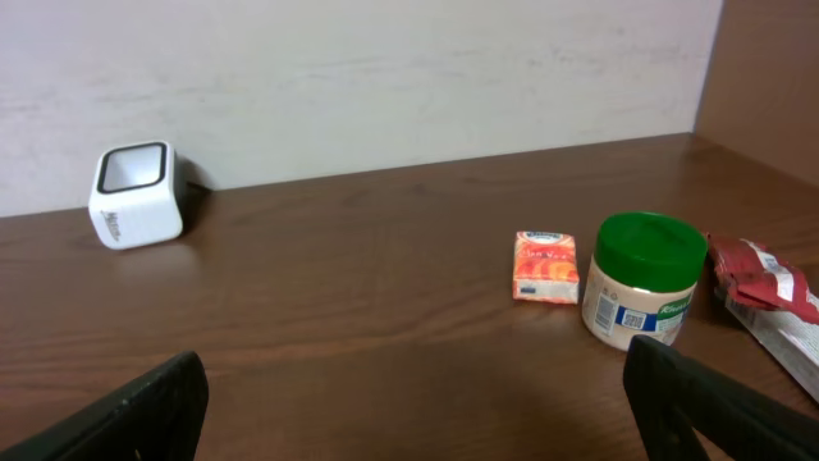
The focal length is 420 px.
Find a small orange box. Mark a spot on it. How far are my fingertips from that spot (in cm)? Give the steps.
Where the fingertips would meet: pixel (404, 381), depth ≈ 9.5 cm
Small orange box: pixel (547, 266), depth ≈ 34.6 cm
Ahead = object depth − fingertip depth = 34.6 − 9.5 = 25.1 cm
Right of the fingertips ≈ 11.8 cm
Down from the fingertips ≈ -0.3 cm
Total distance = √(ahead² + right² + down²) = √(25.1² + 11.8² + (-0.3)²) = 27.7 cm
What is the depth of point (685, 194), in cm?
48.5
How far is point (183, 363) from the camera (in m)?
0.088
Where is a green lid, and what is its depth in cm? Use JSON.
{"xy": [644, 279], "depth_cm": 26.7}
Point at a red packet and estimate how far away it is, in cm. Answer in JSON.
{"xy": [765, 277], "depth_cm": 27.5}
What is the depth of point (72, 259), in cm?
46.1
